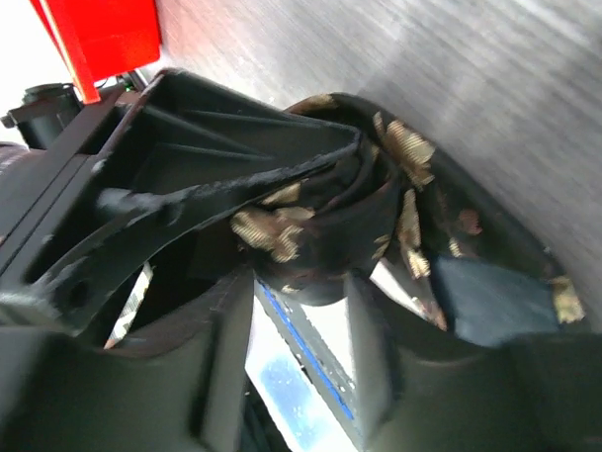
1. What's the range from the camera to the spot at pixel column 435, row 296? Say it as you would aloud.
Sixteen centimetres
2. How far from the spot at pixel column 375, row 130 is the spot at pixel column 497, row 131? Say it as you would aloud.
Five centimetres
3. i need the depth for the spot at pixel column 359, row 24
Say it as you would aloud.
Fourteen centimetres
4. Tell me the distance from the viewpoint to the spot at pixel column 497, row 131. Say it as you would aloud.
Eleven centimetres
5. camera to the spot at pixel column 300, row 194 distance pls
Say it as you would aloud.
Fourteen centimetres
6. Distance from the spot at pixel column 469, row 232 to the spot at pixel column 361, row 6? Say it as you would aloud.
Nine centimetres
